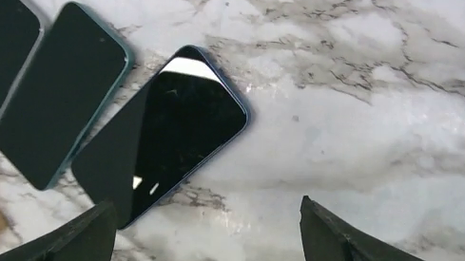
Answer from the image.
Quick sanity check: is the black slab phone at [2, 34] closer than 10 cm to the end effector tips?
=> No.
